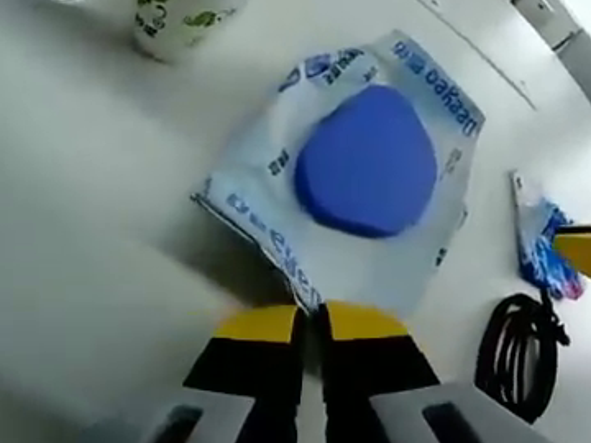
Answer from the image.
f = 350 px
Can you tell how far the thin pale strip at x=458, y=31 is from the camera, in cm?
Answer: 34.9
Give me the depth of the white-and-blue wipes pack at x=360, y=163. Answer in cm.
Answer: 16.5
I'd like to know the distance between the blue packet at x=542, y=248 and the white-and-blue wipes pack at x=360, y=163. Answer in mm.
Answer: 206
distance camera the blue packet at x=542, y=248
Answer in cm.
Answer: 24.5
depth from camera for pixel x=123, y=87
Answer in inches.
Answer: 5.3
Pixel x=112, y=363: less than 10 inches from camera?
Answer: yes
